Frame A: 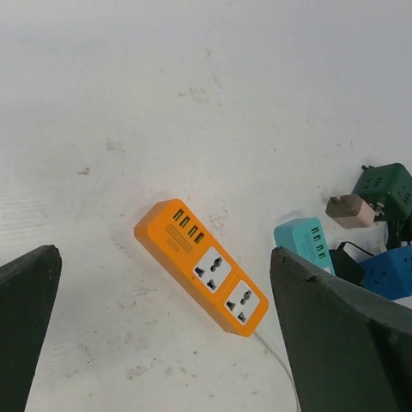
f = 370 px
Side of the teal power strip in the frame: right.
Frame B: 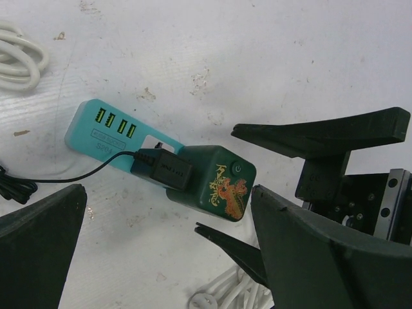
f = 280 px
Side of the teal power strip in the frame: left.
